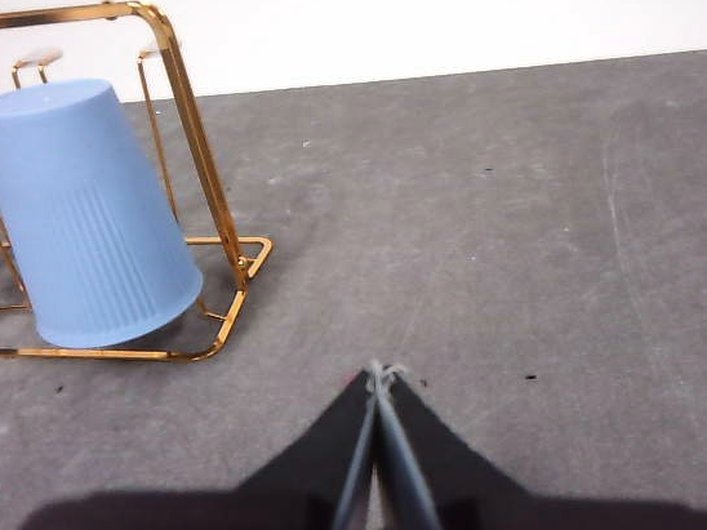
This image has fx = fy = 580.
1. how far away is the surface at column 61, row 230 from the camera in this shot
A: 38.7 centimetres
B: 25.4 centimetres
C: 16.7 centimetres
B: 25.4 centimetres
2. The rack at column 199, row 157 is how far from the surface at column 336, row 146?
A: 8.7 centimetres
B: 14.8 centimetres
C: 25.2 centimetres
C: 25.2 centimetres
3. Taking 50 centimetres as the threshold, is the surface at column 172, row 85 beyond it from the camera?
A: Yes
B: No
B: No
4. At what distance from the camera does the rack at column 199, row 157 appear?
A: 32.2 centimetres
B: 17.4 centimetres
A: 32.2 centimetres
